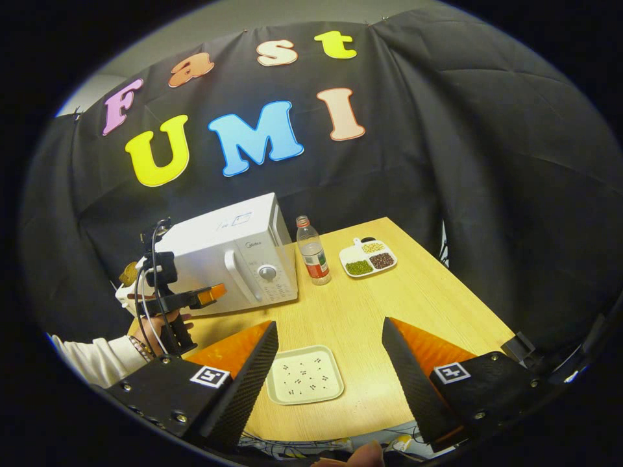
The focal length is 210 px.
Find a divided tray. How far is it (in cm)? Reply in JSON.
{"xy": [368, 257], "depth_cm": 62.2}
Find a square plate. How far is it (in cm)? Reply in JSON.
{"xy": [305, 374], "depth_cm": 32.5}
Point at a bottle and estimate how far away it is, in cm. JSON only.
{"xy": [314, 251], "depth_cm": 52.0}
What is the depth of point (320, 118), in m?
0.641
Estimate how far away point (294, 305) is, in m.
0.515
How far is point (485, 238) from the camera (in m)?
0.614
